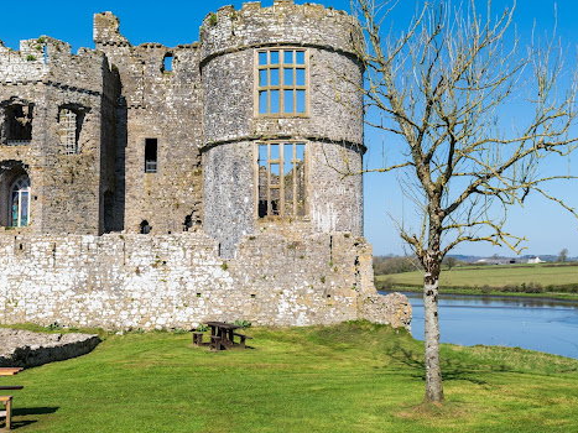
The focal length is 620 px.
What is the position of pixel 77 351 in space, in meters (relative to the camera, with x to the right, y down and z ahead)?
(-6.59, 4.21, 19.26)

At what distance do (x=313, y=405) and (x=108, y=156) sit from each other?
20.8m

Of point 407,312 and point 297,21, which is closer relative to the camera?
point 407,312

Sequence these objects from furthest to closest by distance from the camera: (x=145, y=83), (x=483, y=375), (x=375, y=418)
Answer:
(x=145, y=83) > (x=483, y=375) > (x=375, y=418)

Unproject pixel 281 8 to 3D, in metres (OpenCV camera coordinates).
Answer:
(-0.32, -8.80, 26.07)

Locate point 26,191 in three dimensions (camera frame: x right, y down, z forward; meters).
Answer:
(-12.26, -1.19, 28.78)

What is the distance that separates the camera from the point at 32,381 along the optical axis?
15.0 m

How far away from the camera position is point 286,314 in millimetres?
22660

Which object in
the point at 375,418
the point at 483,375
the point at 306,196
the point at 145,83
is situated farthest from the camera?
the point at 145,83

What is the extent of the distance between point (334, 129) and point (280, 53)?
3.90 meters

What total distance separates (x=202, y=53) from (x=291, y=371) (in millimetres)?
17339

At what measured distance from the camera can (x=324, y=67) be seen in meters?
26.2

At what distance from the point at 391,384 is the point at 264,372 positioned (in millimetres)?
3252

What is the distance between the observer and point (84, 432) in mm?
10109

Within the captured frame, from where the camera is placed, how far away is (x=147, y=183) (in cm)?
3082

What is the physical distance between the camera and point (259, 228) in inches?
1005

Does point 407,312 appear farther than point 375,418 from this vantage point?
Yes

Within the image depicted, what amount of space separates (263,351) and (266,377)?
368 centimetres

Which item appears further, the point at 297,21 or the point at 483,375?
the point at 297,21

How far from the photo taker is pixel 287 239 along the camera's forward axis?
76.3ft

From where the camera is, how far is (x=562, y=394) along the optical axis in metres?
13.2

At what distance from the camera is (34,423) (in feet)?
35.1

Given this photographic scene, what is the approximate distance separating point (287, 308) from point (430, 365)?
1094cm
